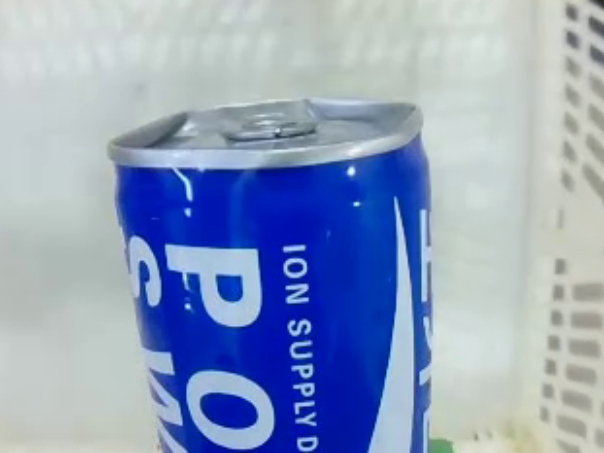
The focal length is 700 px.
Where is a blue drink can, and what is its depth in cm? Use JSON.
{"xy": [274, 216], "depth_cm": 9.1}
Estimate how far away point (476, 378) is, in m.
0.34
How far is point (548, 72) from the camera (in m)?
0.28
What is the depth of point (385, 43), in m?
0.29
